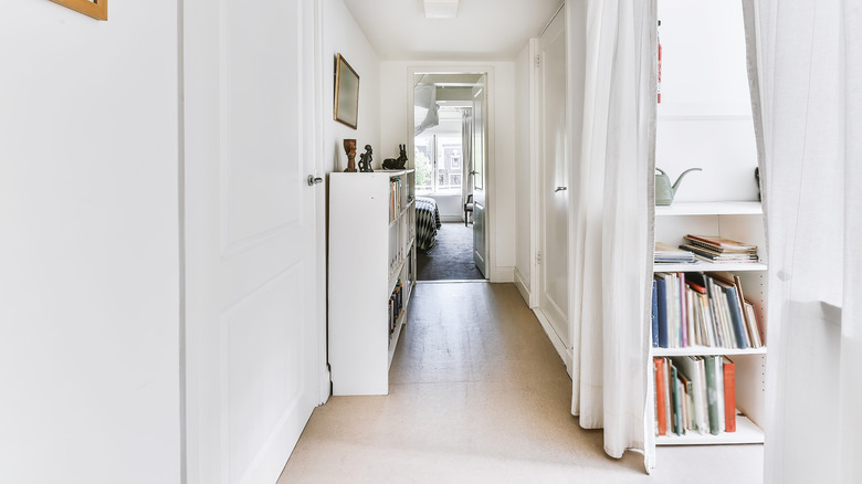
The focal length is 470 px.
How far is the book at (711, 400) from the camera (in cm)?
189.0
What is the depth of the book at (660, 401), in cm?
188.9
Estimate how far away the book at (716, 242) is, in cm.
191.5
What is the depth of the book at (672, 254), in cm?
186.7
